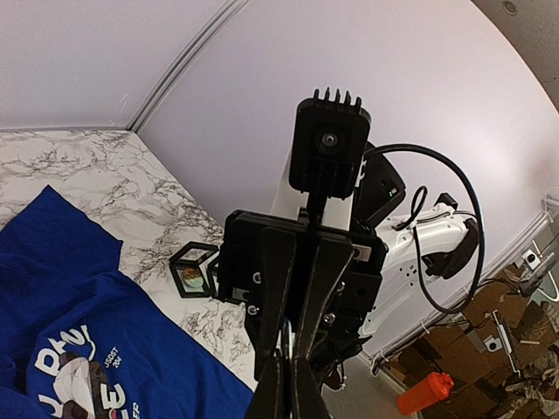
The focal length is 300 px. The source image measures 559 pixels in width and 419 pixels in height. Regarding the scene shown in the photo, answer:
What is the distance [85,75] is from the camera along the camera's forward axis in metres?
0.479

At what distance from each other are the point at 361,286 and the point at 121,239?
0.437 m

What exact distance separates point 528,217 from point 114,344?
981mm

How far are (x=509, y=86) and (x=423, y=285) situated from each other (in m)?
0.609

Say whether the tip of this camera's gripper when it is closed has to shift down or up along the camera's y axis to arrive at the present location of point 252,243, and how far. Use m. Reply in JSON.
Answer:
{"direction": "up", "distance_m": 0.036}

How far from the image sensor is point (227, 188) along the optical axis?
785 mm

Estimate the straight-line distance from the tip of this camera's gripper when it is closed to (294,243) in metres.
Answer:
0.071

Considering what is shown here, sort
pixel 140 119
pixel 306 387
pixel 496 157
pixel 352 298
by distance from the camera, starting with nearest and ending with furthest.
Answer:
pixel 306 387
pixel 352 298
pixel 496 157
pixel 140 119

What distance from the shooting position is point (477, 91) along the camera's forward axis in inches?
23.80

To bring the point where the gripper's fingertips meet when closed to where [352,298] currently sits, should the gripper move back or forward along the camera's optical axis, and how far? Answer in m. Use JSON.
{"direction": "forward", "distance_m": 0.083}

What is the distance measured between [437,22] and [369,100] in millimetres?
302

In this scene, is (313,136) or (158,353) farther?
(158,353)

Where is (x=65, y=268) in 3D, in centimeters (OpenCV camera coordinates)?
(-30.2, 7.3, 32.2)

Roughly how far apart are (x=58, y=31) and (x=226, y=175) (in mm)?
544

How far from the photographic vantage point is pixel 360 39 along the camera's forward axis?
0.636 meters

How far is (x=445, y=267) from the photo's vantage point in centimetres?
41.9

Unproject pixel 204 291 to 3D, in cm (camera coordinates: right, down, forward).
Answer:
(-15.1, 14.2, 52.7)

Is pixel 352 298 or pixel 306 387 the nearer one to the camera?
pixel 306 387

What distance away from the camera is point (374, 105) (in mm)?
669

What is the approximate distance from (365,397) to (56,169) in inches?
33.85

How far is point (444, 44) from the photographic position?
595mm

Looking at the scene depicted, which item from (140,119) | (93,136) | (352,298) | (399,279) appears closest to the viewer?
(352,298)

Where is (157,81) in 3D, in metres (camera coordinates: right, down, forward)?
(-0.360, -0.376, 0.718)

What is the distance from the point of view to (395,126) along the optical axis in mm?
672

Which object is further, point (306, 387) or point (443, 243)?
point (443, 243)

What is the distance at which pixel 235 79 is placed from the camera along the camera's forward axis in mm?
718

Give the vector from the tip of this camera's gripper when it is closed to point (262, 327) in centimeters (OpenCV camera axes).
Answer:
(-1.0, -0.8, 1.9)
